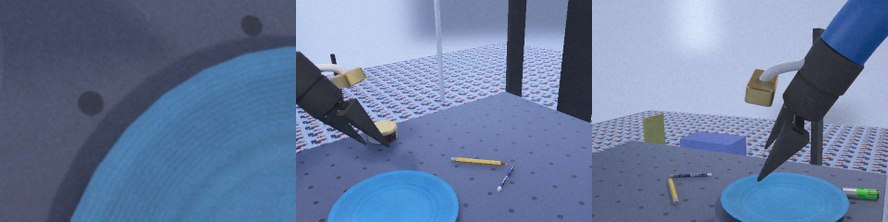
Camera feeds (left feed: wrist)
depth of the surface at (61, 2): 0.237 meters
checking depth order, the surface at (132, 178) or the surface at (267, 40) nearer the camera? The surface at (132, 178)
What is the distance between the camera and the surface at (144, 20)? 0.241 meters
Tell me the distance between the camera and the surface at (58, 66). 0.229 meters
